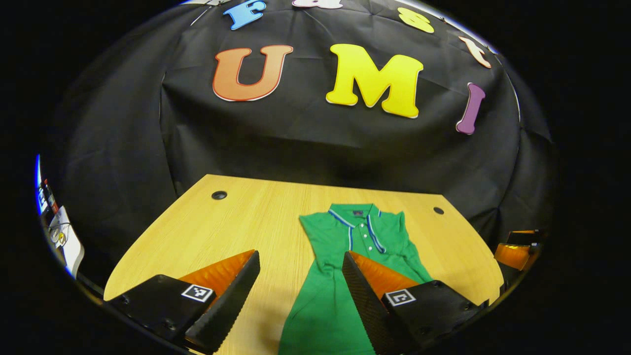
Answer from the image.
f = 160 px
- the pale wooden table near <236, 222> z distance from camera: 362 mm
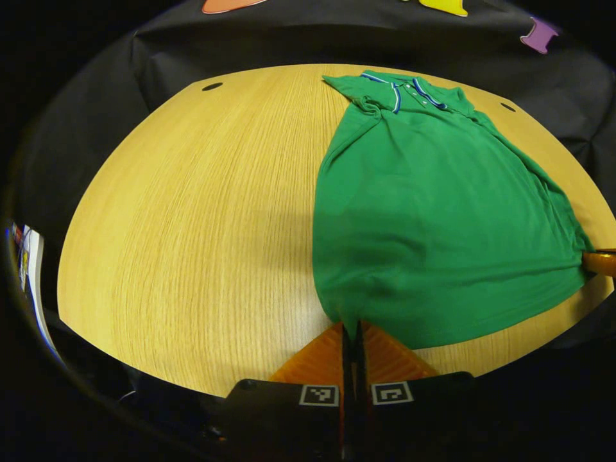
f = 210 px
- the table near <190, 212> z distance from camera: 172 mm
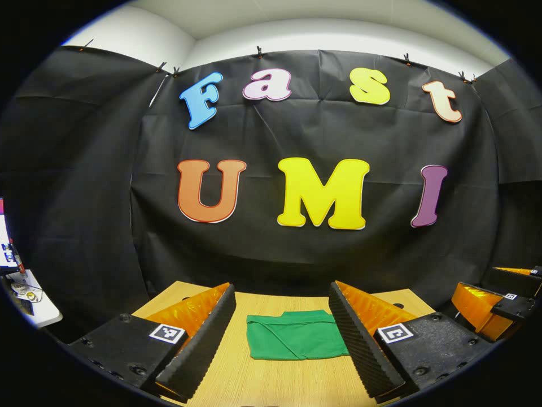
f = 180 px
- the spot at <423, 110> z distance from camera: 492 mm
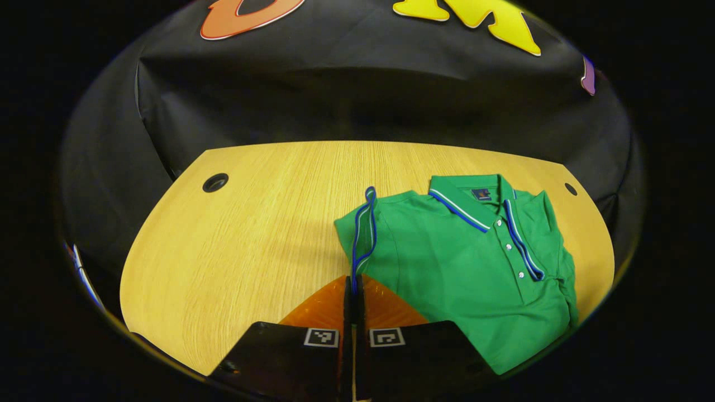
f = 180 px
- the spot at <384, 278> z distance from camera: 149 mm
